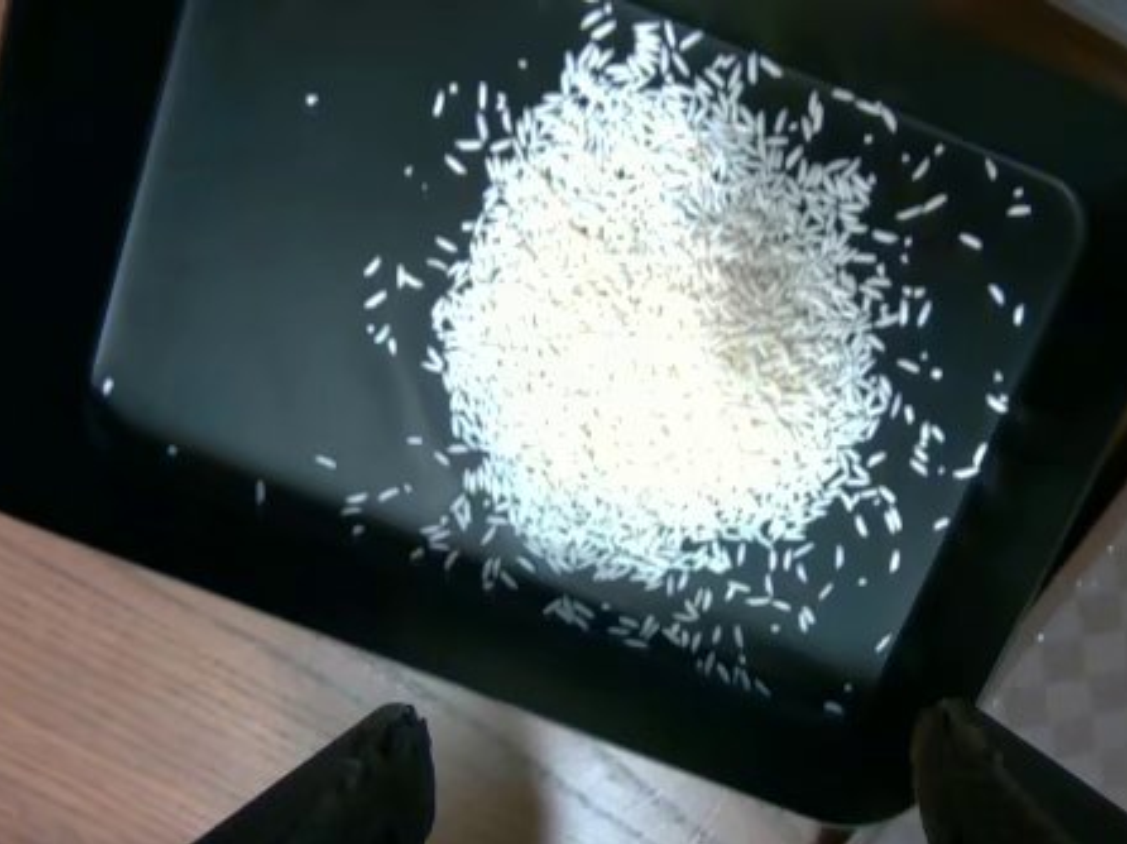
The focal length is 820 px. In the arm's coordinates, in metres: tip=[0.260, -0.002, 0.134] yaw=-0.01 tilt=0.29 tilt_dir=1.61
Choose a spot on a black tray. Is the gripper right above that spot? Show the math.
Black tray: at (39, 451)
Going straight down, the gripper lands at: (669, 494)
Offset right in the picture: about -0.172 m
Offset up in the picture: about 0.011 m
Picture right, in the arm's axes = (cos(yaw), sin(yaw)) = (cos(-0.01), sin(-0.01)) = (1.000, -0.010)
Picture up, in the arm's axes = (-sin(yaw), cos(yaw)) = (0.010, 1.000)
Move = offset right * picture right + offset up * picture up = -0.172 * (1.000, -0.010) + 0.011 * (0.010, 1.000) = (-0.172, 0.013) m
New position = tip + move = (0.260, -0.002) + (-0.172, 0.013) = (0.088, 0.011) m
Length of the move = sqrt((-0.172)^2 + 0.013^2) = 0.172 m
Lined up (within 0.02 m)? 0.172 >= 0.02, so no
